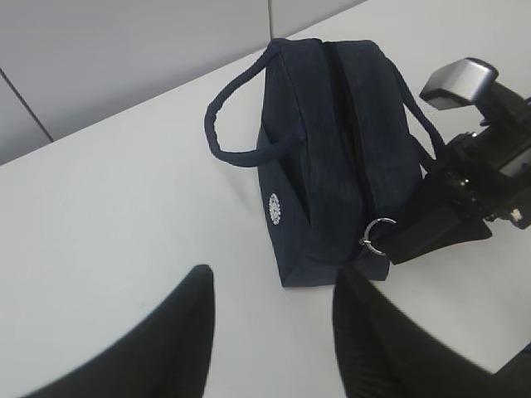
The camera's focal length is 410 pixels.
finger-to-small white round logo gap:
32.4 centimeters
